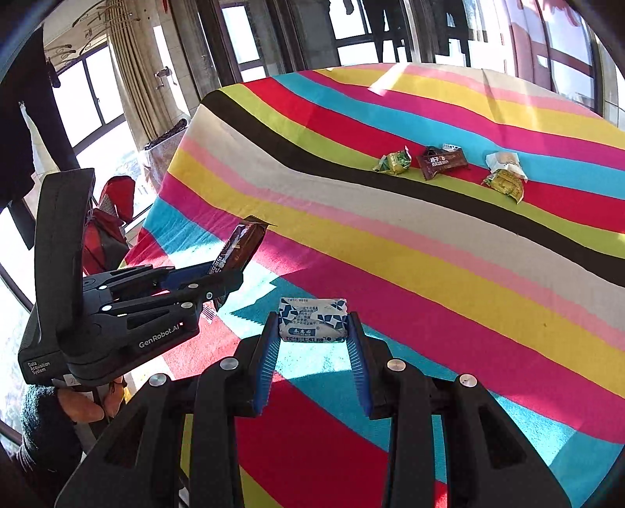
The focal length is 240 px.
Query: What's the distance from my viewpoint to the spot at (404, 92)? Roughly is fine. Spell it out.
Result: Three hundred fifty-four millimetres.
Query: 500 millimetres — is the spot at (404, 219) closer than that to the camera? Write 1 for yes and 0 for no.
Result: 1
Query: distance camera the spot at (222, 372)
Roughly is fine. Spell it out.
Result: Seventy-one millimetres.
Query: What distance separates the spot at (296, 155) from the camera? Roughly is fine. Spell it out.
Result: Three hundred eighty-three millimetres.
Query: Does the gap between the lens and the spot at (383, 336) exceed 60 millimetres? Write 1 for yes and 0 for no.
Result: 1
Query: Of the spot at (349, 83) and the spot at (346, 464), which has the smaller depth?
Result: The spot at (346, 464).
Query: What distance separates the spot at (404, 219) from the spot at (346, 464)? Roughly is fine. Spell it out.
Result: Two hundred twenty-five millimetres.
